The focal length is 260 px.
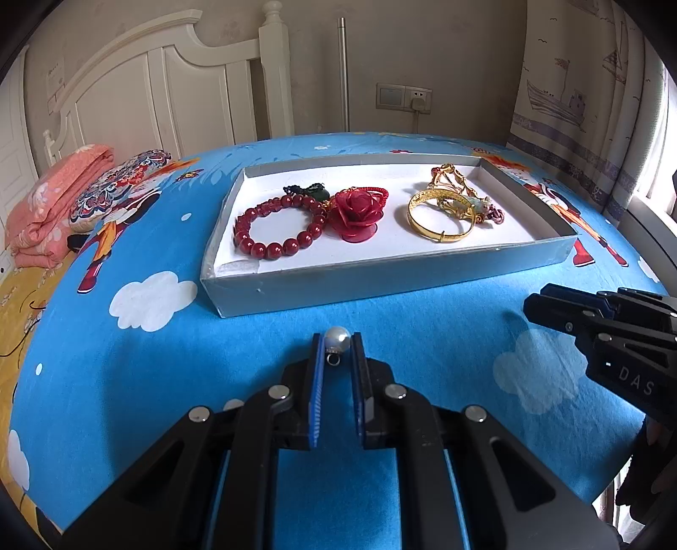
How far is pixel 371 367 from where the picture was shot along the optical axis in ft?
0.307

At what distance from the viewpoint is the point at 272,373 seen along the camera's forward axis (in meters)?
0.122

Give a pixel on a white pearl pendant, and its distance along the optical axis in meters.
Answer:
[337, 339], 0.117 meters

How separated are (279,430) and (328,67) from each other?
86.3 cm

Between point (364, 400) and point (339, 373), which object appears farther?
point (339, 373)

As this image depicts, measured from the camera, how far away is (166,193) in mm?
291

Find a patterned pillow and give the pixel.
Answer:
[119,186]

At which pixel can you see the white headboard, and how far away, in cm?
(169, 84), 56.4 cm

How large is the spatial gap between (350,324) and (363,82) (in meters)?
0.788

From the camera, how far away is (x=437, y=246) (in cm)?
18.7

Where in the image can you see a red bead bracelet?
[274, 230]

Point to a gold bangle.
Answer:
[440,215]

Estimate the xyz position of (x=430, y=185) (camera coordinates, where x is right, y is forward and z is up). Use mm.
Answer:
(87, 225, 87)

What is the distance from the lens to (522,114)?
42.8 cm

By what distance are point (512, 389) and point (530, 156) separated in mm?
615

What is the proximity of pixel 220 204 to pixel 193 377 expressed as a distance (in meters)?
0.195

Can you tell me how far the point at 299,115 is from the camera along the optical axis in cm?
71.0

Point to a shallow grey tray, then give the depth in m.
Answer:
(381, 292), 0.151 m

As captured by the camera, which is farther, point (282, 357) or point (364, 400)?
point (282, 357)

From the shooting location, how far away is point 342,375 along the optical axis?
12.0 cm

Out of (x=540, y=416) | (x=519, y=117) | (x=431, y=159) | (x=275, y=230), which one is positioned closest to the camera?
(x=540, y=416)

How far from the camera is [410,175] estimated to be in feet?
0.883

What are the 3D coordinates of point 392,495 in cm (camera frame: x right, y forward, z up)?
(2.2, 7.8, -8.9)
